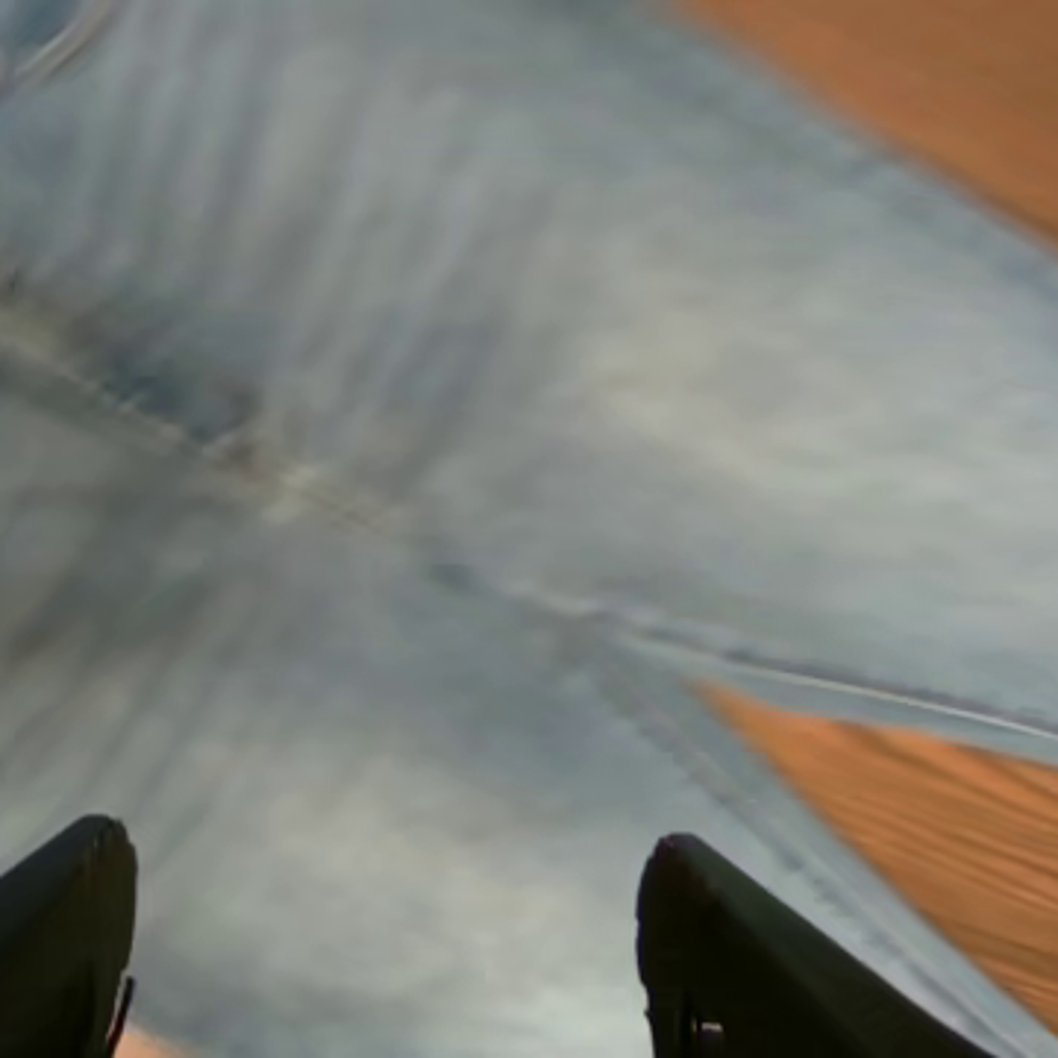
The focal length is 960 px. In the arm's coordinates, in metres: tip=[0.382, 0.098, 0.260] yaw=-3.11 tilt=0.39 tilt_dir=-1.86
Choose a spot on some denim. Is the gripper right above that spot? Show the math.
Denim: pixel (304, 386)
Where the gripper would land: (298, 560)
Offset right in the image ≈ 0.002 m
Offset up in the image ≈ 0.065 m
Image right, in the arm's axes = (cos(yaw), sin(yaw)) = (cos(-3.11), sin(-3.11)) = (-1.000, -0.032)
Image up, in the arm's axes = (-sin(yaw), cos(yaw)) = (0.032, -1.000)
Move = offset right × image right + offset up × image up = 0.002 × (-1.000, -0.032) + 0.065 × (0.032, -1.000) = (0.000, -0.065) m
Goal = tip + move = (0.382, 0.098) + (0.000, -0.065) = (0.382, 0.033) m
Length of the move = √(0.000² + (-0.065)²) = 0.065 m
Lined up (within 0.02 m)? 0.065 ≥ 0.02, so no
